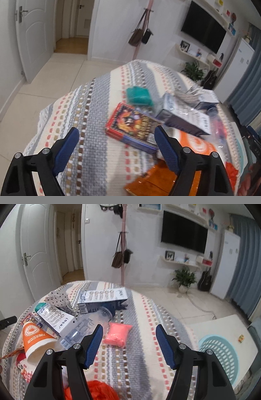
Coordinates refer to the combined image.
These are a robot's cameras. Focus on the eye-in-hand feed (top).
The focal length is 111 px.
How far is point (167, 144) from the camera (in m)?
0.080
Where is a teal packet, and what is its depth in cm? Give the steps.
Position in the image: (137, 95)
Edge pixels: (126, 95), (151, 97)
Apparent span = √((151 - 126)² + (97 - 95)²) = 25 px
Physical span ≈ 4.9 cm
Depth = focal length · physical span / apparent span = 111 · 4.9 / 25 = 21.8 cm
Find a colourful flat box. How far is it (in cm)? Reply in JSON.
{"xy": [133, 125], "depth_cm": 16.8}
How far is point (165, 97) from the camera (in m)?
0.197
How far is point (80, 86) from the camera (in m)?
0.232
